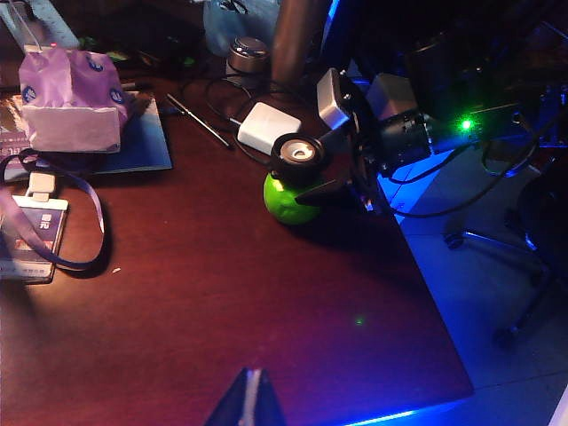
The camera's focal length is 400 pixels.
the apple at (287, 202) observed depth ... 49.3 cm
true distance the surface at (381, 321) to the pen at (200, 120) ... 39.1 cm
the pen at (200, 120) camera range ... 61.6 cm
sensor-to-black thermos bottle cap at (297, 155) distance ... 46.8 cm
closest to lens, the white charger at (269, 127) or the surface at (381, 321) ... The surface at (381, 321)
